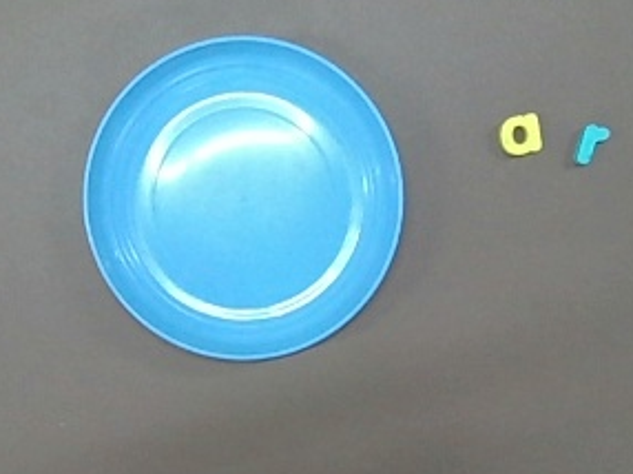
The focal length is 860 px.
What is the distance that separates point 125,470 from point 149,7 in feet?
0.980

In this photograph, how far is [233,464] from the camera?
56.1 cm

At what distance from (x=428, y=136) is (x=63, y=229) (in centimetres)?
24.2

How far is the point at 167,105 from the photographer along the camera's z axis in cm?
54.3

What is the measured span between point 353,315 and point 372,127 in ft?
0.383

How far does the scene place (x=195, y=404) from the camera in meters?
0.558

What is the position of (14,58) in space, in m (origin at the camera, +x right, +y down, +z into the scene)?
(-0.190, -0.111, 0.545)

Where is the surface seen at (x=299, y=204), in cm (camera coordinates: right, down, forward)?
(-1.1, -1.9, 55.4)

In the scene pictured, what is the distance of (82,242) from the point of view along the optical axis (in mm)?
550

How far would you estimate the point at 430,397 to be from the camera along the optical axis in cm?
57.1

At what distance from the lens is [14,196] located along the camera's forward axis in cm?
54.6

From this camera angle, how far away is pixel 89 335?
0.552 meters

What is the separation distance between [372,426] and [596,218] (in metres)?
0.200

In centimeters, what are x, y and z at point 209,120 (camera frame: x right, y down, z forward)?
(-6.8, -7.1, 54.8)

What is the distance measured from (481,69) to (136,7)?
22.1 cm

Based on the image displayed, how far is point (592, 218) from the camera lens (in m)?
0.577

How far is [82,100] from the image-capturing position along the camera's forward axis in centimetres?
54.9
